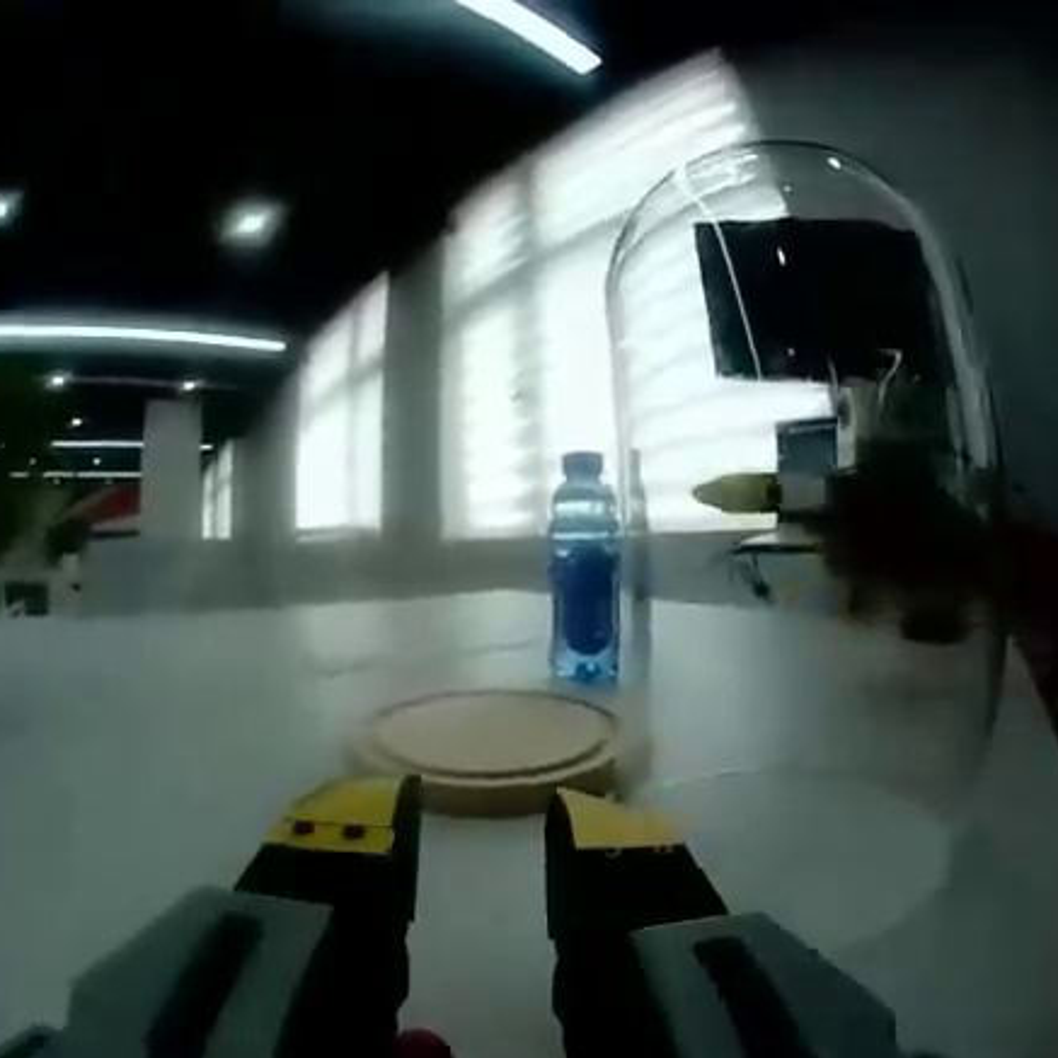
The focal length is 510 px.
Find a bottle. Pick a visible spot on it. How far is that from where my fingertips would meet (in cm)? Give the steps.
Where the fingertips would meet: pixel (491, 760), depth ≈ 12.4 cm
Bottle: pixel (582, 521), depth ≈ 46.5 cm
Forward = object depth − fingertip depth = 46.5 − 12.4 = 34.1 cm
Right of the fingertips ≈ 7.6 cm
Down from the fingertips ≈ -8.7 cm
Distance = √(forward² + right² + down²) = √(34.1² + 7.6² + (-8.7)²) = 36.0 cm
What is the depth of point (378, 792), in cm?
10.4
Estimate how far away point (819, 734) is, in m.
0.271
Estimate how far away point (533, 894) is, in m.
0.154
